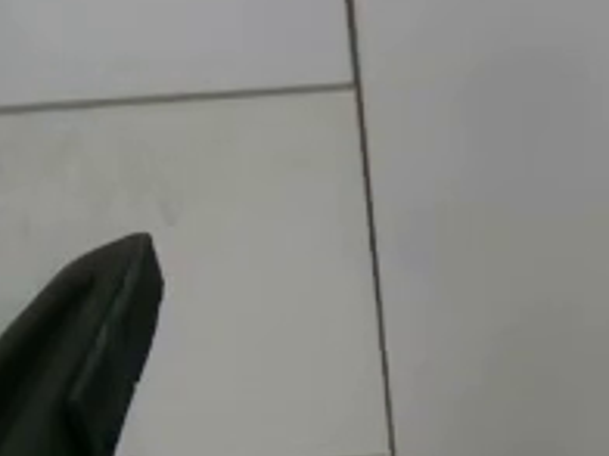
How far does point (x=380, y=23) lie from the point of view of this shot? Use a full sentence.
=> The depth of point (x=380, y=23) is 391 mm.
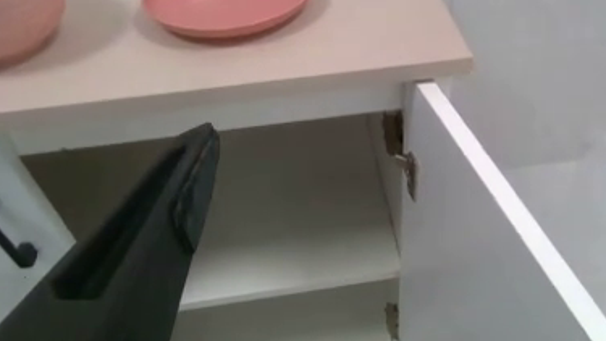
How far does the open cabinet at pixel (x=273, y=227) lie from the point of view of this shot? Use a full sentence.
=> The depth of the open cabinet at pixel (x=273, y=227) is 789 mm.
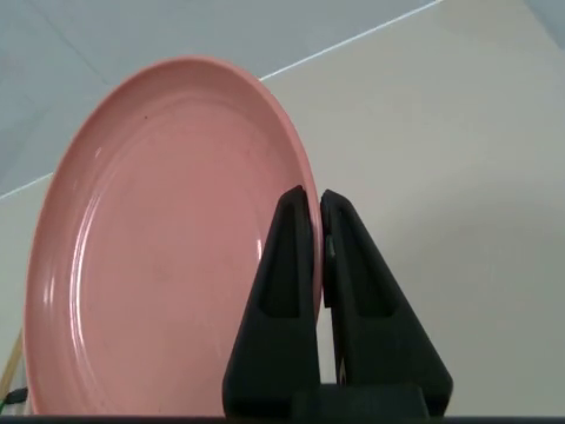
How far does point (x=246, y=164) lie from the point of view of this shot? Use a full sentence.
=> The depth of point (x=246, y=164) is 145 mm.
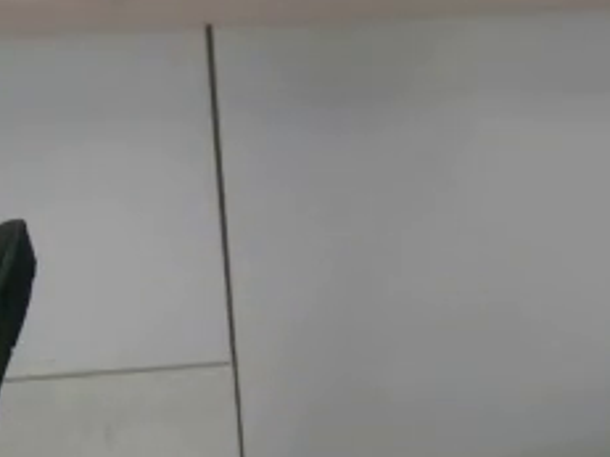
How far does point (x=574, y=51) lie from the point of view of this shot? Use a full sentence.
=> The depth of point (x=574, y=51) is 409 mm.
